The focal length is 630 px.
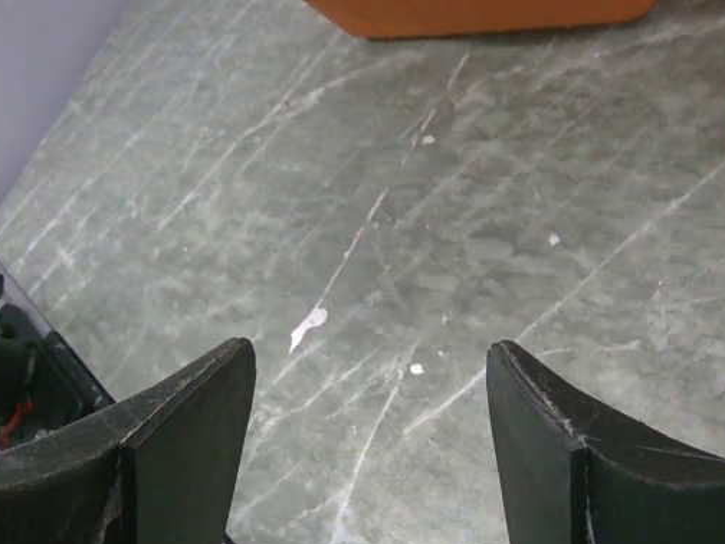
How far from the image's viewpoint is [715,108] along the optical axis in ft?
0.923

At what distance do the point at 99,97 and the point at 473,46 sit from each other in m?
0.453

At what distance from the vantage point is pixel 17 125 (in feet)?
2.351

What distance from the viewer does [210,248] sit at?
0.459 meters

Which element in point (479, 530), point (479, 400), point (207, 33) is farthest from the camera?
point (207, 33)

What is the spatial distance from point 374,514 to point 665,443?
244 mm

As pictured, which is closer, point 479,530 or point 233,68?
point 479,530

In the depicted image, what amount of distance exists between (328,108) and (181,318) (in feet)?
0.594

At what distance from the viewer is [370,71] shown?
43.4 cm

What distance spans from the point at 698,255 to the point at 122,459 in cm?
25.4

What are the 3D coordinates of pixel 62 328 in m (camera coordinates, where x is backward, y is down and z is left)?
(-0.534, 0.048, 0.251)

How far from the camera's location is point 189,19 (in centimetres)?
62.7

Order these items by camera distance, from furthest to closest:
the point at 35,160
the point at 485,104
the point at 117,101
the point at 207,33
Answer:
the point at 35,160, the point at 117,101, the point at 207,33, the point at 485,104

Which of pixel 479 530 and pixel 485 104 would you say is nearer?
pixel 479 530

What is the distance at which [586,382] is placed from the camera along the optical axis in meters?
0.268

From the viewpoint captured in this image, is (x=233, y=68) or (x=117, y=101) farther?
(x=117, y=101)

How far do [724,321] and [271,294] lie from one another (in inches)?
10.21

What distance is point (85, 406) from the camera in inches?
18.25

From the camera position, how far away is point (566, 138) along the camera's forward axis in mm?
322

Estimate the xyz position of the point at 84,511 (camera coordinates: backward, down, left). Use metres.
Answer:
(-0.070, 0.026, 0.031)

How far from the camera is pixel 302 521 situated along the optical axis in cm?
32.4

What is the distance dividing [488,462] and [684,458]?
0.216m

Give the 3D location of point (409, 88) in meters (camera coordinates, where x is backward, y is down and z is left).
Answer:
(-0.405, -0.119, -0.031)
